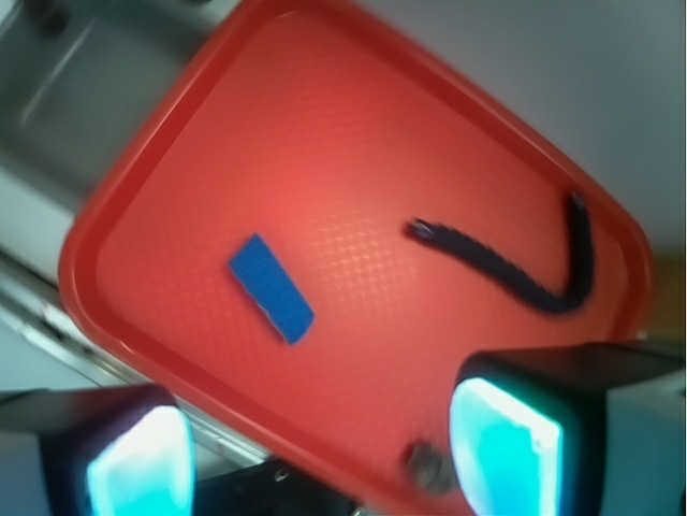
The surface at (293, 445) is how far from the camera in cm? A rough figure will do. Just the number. 22
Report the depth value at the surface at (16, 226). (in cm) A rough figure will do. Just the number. 21
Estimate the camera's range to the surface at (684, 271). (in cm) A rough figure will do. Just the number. 27
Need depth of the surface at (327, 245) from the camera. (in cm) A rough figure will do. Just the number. 24
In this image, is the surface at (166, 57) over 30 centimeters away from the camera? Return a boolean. false
